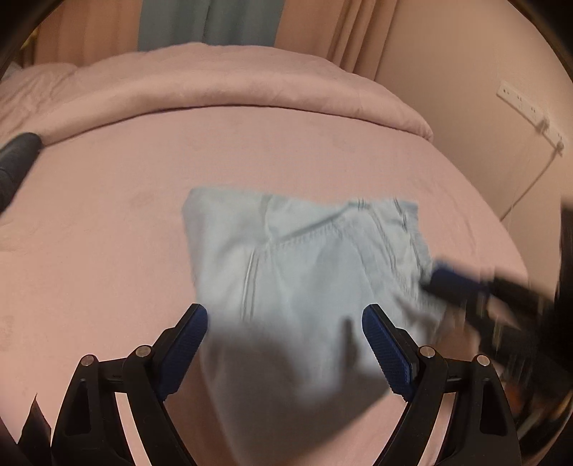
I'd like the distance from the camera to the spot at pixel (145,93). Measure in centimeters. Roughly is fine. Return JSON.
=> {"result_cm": 30}
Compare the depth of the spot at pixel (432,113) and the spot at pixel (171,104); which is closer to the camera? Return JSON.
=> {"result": "spot at pixel (171,104)"}
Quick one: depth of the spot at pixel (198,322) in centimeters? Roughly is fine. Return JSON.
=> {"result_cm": 10}
